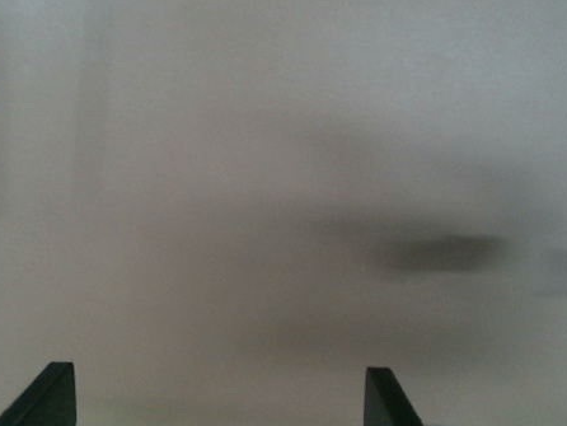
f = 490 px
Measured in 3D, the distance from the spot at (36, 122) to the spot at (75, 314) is 23.4 centimeters.
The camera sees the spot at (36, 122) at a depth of 50.6 centimeters.
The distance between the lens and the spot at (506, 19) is 57.3 centimeters.
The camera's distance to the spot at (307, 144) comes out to 57.4 centimeters.
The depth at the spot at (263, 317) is 63.6 centimeters.
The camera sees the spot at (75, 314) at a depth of 58.4 centimeters.
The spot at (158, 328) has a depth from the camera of 61.2 centimeters.
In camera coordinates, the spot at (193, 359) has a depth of 63.6 centimeters.
